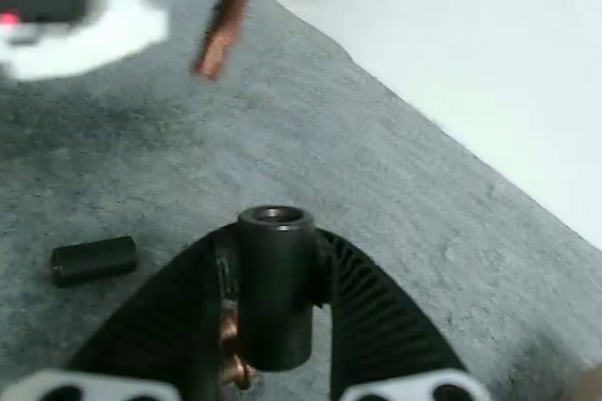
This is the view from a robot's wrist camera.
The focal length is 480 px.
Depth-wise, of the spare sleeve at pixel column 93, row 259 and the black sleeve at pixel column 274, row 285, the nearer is the black sleeve.
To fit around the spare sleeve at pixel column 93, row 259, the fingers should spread 0.016 metres.
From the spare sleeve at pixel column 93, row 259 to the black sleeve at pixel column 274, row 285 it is 0.134 metres.
